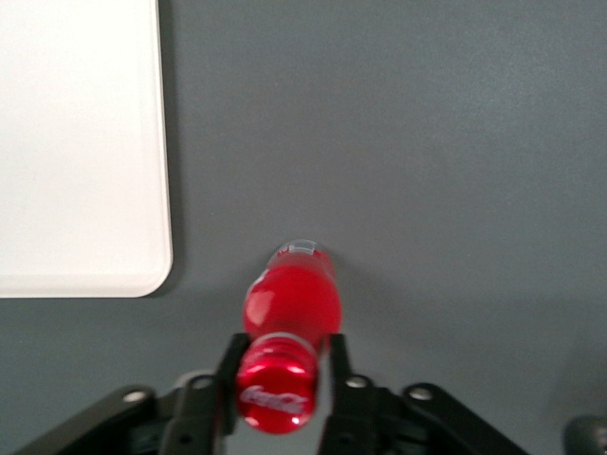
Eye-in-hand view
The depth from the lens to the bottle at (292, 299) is 16.3 centimeters.
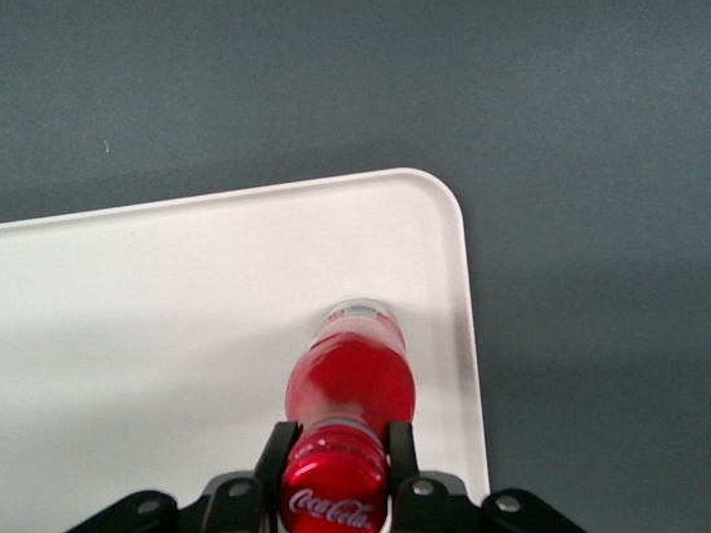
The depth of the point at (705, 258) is 29.3 centimeters.
